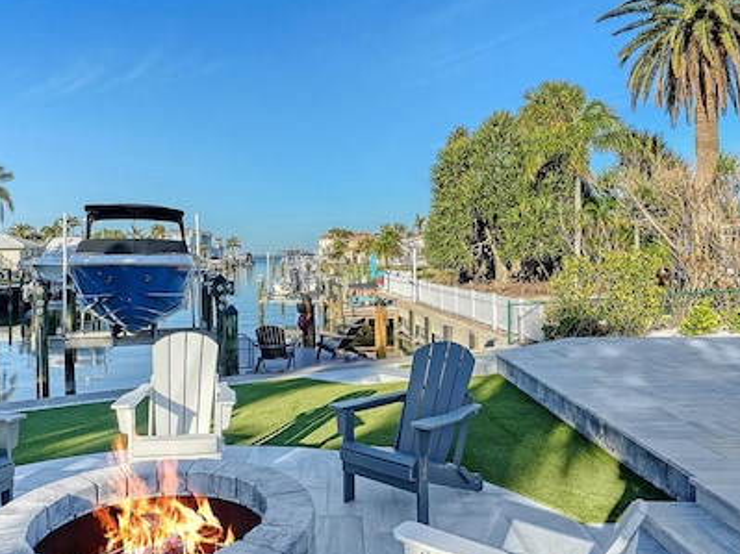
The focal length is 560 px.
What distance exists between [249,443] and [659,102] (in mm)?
16950

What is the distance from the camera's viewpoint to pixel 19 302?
793 inches

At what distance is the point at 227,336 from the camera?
961cm

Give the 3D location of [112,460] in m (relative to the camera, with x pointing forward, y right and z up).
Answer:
(4.57, -2.14, -1.52)

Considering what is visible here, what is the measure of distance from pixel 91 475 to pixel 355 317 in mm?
23920

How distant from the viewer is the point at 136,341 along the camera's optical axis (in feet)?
33.8

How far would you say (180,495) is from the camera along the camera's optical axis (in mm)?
2730

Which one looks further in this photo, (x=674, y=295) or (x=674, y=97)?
(x=674, y=97)

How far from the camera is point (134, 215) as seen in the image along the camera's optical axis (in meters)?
12.7

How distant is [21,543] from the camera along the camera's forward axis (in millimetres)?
2060

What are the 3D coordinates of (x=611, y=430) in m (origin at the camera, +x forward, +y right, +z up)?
(4.66, 1.94, -1.24)

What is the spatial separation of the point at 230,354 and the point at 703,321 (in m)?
8.44

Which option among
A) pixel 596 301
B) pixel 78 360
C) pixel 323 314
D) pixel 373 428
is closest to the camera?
pixel 373 428

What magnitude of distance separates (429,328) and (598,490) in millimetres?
15923

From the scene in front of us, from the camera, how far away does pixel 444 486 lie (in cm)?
396

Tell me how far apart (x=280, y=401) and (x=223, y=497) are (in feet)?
13.6

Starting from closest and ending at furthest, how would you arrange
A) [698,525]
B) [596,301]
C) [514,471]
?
[698,525]
[514,471]
[596,301]

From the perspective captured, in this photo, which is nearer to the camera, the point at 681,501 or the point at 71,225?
the point at 681,501

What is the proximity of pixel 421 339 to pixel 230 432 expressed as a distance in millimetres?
15774

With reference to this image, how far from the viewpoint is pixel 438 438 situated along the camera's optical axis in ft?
11.5

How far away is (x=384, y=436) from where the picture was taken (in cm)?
531

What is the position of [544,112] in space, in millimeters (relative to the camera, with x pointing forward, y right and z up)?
(27745, 8513, 8125)

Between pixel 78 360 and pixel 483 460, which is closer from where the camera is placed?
pixel 483 460
